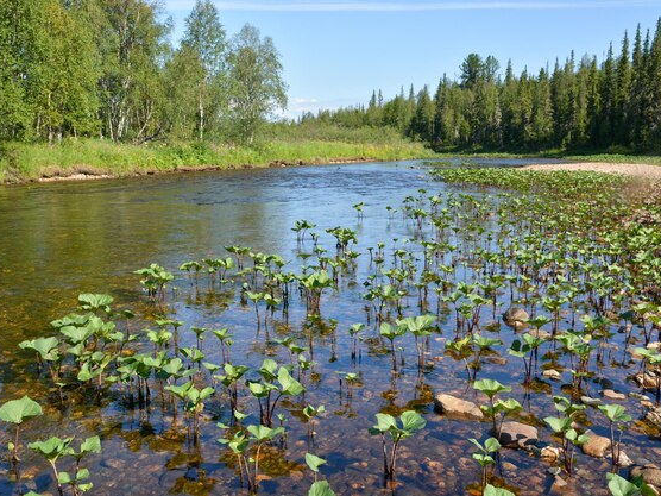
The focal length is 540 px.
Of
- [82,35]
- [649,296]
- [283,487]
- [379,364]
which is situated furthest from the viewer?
[82,35]

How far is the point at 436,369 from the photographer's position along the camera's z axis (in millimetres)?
7672

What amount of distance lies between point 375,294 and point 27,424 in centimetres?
544

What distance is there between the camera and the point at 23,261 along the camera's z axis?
13855 millimetres

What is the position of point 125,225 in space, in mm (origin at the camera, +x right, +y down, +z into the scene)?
(-7444, -820, 19637)

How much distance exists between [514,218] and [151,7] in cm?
4558

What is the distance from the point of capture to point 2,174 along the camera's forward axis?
32933 mm

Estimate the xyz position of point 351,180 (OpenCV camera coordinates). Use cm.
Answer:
(161, -527, 4238)

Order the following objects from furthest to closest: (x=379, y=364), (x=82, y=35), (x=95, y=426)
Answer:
1. (x=82, y=35)
2. (x=379, y=364)
3. (x=95, y=426)

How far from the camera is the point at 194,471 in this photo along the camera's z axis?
5228mm

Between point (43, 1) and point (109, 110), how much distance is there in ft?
55.9

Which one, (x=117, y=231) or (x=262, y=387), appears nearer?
(x=262, y=387)

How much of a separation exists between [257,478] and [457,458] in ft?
6.60

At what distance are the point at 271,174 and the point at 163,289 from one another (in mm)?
37496

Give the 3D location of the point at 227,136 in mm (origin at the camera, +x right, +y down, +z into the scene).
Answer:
(-11053, -12004, 58313)

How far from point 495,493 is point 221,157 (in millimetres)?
51005

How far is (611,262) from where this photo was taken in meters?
13.1

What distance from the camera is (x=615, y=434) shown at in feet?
19.4

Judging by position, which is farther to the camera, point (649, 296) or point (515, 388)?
point (649, 296)

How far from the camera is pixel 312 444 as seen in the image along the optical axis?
576 centimetres

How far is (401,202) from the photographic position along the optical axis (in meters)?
27.4

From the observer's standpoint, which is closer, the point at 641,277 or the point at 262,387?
the point at 262,387

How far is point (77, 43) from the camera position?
40980mm
